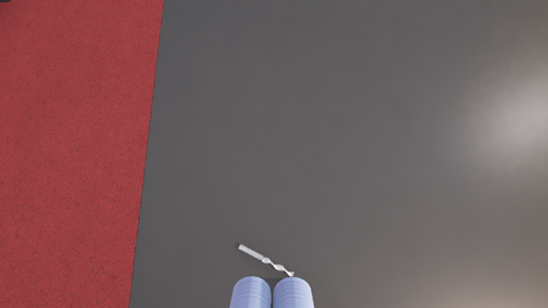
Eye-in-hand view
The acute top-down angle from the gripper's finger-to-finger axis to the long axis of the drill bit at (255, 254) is 26°.
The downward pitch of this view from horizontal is 66°.
